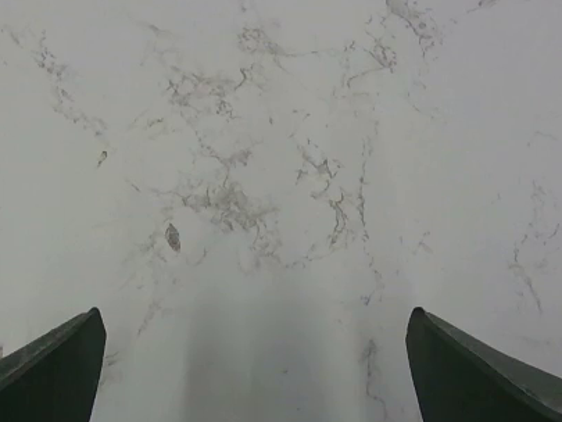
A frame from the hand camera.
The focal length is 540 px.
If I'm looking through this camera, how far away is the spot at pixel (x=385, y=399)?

19.0 centimeters

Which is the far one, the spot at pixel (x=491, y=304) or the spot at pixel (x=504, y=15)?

the spot at pixel (x=504, y=15)

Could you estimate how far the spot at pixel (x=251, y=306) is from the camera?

20.9 centimeters

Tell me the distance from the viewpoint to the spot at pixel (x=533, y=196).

23.9 centimeters

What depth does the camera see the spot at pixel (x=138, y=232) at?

22.5 centimeters

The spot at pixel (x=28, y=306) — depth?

20.6 centimeters

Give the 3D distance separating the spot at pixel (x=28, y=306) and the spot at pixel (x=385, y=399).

14.0 centimeters

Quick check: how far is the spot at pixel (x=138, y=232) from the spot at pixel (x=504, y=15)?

22.6 centimeters

